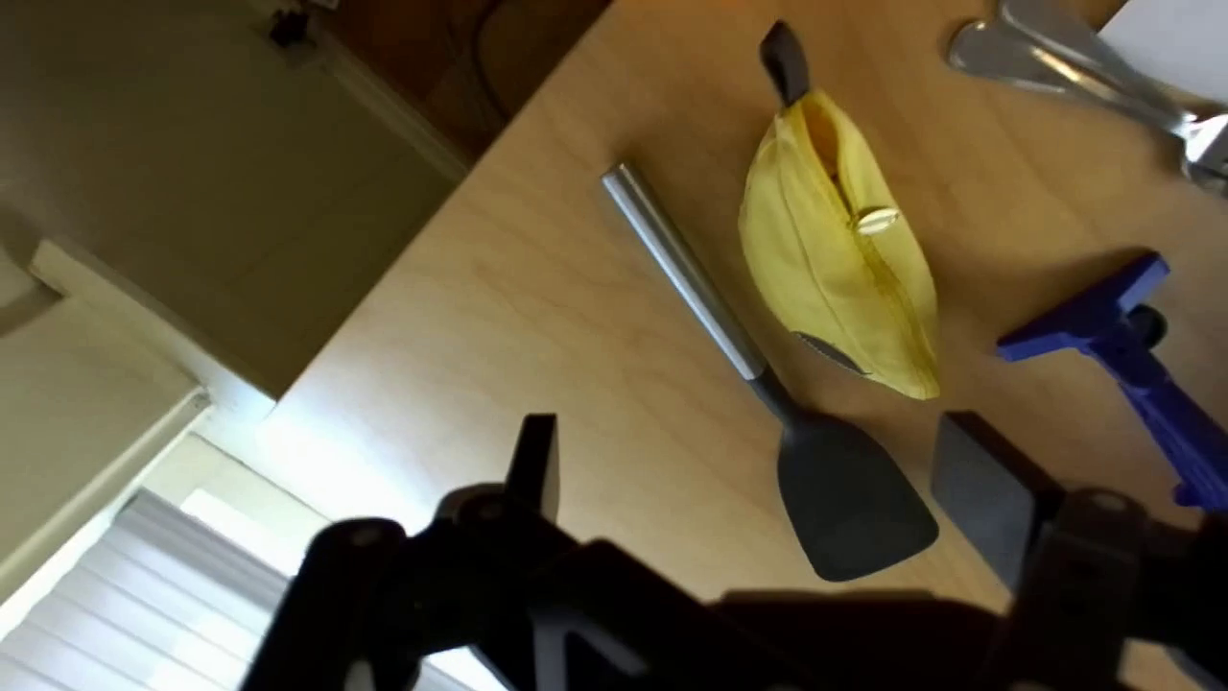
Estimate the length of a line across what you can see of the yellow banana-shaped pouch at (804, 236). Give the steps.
True span ≈ 8.5 cm
Endpoints: (748, 265), (889, 193)
Span in the image = sqrt((889 - 748)^2 + (265 - 193)^2) = 158 px
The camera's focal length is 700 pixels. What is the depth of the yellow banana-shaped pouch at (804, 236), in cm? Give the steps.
Depth = focal length * true span / span in the image = 700 * 8.5 / 158 = 37.7 cm
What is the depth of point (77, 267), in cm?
65.5
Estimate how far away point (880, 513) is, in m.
0.534
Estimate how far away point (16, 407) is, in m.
0.603
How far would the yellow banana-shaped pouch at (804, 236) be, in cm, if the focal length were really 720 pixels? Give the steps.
Depth = focal length * true span / span in the image = 720 * 8.5 / 158 = 38.7 cm
